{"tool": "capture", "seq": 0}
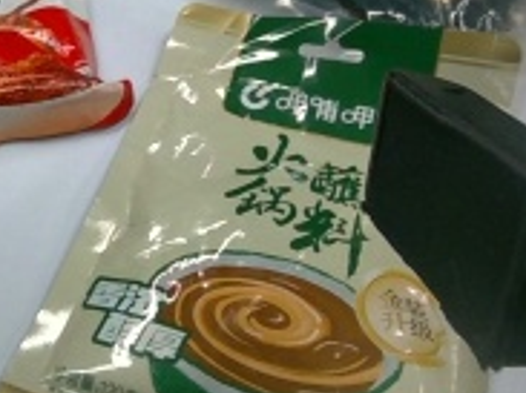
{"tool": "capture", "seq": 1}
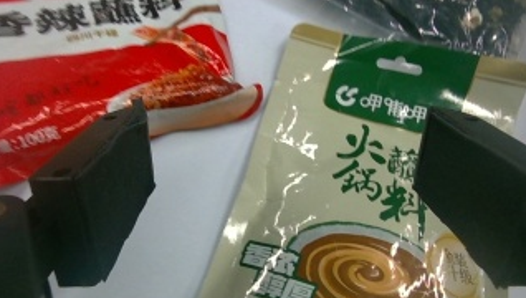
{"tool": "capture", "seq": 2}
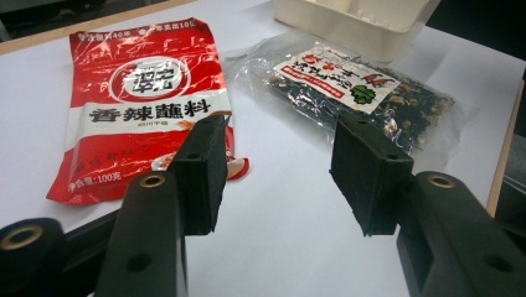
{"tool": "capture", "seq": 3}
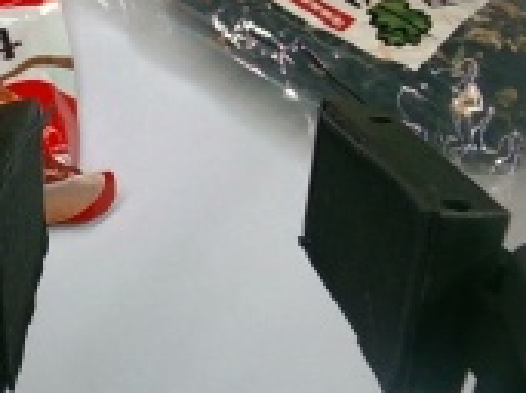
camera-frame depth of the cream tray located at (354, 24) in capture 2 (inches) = 14.5
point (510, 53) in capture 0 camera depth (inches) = 9.5
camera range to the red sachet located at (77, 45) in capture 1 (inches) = 7.4
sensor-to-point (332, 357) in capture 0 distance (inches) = 7.0
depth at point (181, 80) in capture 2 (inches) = 11.7
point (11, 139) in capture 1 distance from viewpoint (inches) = 6.0
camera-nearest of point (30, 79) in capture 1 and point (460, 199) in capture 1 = point (460, 199) in capture 1
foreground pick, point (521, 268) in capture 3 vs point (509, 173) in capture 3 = point (521, 268) in capture 3
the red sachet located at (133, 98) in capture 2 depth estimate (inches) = 11.1
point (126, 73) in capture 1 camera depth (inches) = 6.9
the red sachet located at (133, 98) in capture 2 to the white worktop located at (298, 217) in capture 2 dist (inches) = 8.2
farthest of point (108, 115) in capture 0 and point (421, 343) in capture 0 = point (108, 115) in capture 0
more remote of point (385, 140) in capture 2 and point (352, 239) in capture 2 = point (352, 239) in capture 2
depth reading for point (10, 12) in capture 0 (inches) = 9.6
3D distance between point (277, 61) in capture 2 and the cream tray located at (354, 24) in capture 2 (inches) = 5.3
